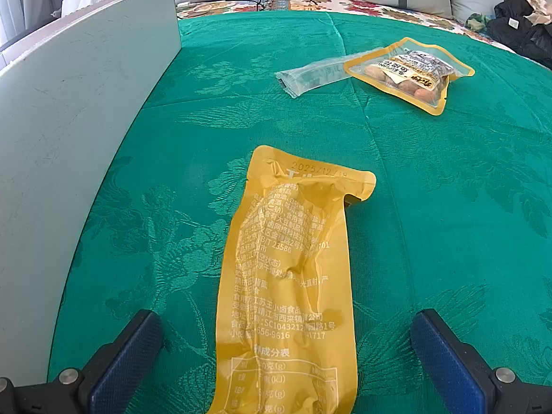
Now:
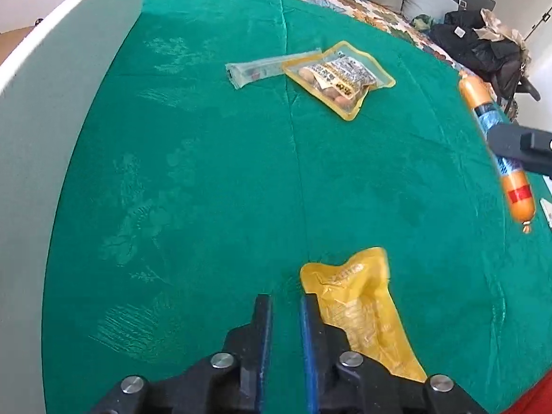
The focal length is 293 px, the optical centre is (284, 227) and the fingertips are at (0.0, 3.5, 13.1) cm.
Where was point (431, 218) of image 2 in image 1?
out of view
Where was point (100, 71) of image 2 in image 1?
[135, 102]
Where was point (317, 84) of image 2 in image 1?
[389, 80]
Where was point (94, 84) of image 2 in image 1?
[128, 117]
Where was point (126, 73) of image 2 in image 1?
[165, 101]
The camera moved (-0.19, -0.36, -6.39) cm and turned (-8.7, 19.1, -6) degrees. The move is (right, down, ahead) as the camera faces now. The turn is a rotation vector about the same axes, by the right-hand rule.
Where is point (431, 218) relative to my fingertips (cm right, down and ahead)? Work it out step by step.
Match in image 1: out of view, so can't triangulate
Estimated depth ≈ 26.4 cm
Right of the camera ≈ 14.5 cm
Down from the camera ≈ -0.9 cm
Offset = (right, down, depth) - fingertips = (14.5, -0.9, 26.4) - (0.0, 3.5, 13.1) = (14.5, -4.4, 13.3) cm
Between the fingers? no
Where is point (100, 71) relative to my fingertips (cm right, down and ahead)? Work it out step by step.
Match in image 1: (135, 102)
Lens distortion: too large to triangulate
Estimated depth ≈ 20.2 cm
Right of the camera ≈ -17.0 cm
Down from the camera ≈ -14.5 cm
Offset = (right, down, depth) - fingertips = (-17.0, -14.5, 20.2) - (0.0, 3.5, 13.1) = (-17.0, -18.0, 7.1) cm
Between the fingers? no
